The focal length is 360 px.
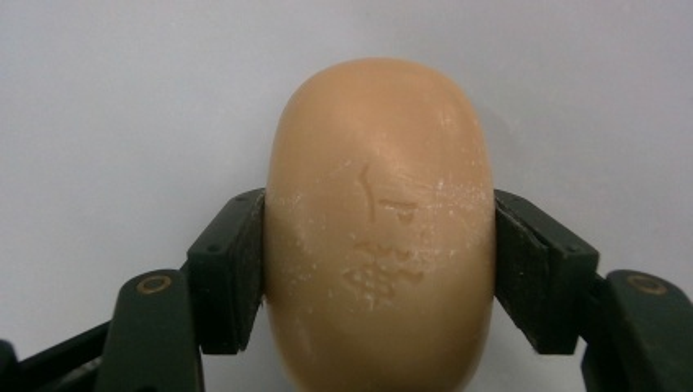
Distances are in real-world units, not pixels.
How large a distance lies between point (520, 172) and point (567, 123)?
0.080 ft

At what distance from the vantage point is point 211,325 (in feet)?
0.231

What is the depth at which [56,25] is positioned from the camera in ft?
0.441

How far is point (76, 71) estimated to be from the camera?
13.2cm

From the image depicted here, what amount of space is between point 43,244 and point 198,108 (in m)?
0.073

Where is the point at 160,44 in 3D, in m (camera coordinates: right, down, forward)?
(-0.069, -0.057, 0.132)

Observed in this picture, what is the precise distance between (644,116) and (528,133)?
40 mm

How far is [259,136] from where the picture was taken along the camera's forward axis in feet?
0.417

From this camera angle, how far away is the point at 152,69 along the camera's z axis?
0.431 ft

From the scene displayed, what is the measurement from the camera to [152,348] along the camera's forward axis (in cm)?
5.3

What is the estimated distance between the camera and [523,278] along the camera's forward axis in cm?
7.8

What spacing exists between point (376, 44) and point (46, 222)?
0.135 meters

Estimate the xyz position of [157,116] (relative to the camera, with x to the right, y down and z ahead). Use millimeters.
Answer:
(-69, -29, 129)

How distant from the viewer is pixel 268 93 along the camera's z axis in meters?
0.128
